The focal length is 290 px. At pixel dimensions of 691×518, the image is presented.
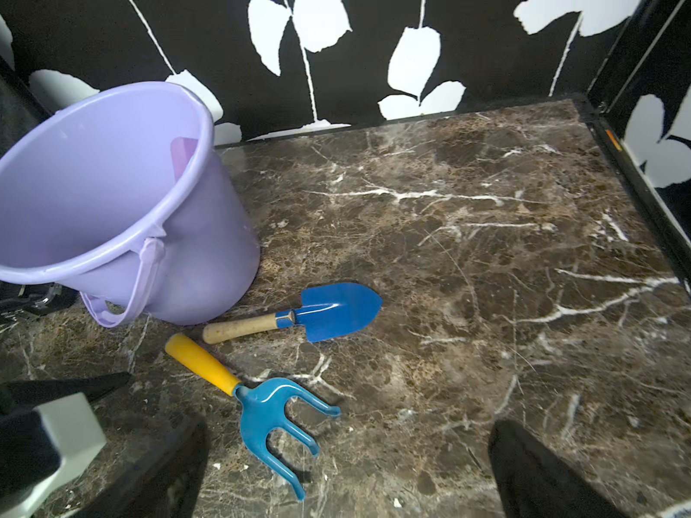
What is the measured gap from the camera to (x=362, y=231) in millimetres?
398

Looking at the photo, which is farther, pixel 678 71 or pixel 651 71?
pixel 651 71

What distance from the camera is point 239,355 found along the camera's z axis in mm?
339

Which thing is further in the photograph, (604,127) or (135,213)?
(604,127)

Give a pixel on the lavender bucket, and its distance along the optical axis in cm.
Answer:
(186,268), 26.8 cm

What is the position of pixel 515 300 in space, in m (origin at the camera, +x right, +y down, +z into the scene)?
(0.192, 0.044, 0.327)

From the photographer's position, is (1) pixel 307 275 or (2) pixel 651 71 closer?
(1) pixel 307 275

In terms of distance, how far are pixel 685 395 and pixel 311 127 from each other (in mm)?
576

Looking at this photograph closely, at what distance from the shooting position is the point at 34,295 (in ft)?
1.216

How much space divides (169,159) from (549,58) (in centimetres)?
56.1

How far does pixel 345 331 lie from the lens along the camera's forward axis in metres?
0.333

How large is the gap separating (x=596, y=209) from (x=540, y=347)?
194 millimetres

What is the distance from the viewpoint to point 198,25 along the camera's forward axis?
1.326 ft

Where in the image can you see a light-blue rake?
[266, 413]

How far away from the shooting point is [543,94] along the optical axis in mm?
496

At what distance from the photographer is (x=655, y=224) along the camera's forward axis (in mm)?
357

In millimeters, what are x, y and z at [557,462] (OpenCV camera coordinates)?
(53, 48, 72)

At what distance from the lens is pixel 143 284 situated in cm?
21.9

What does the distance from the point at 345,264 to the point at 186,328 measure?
214 mm
